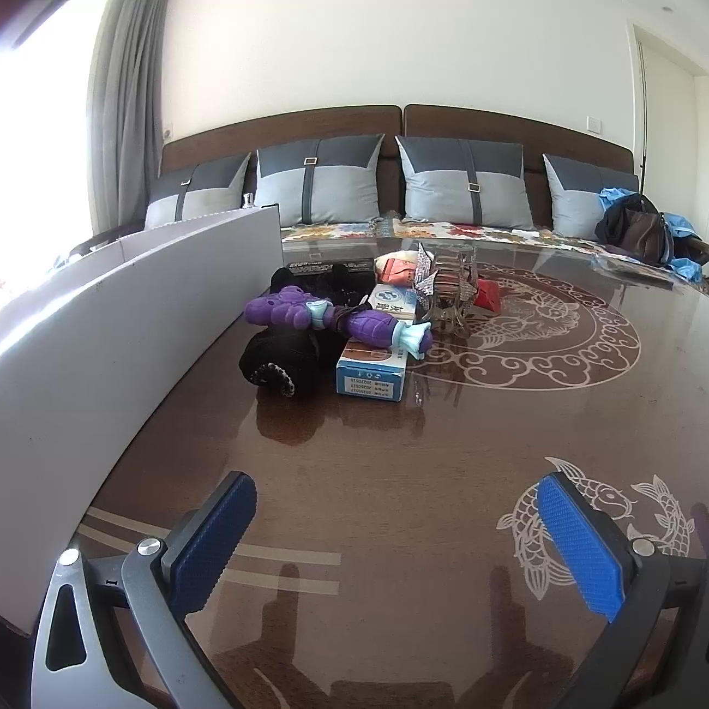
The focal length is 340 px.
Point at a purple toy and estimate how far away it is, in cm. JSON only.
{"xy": [295, 308], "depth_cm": 21.0}
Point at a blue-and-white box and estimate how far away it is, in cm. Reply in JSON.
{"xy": [374, 372], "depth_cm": 19.9}
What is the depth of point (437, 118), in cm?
121.8
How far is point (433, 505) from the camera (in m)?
0.147
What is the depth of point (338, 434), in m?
0.187
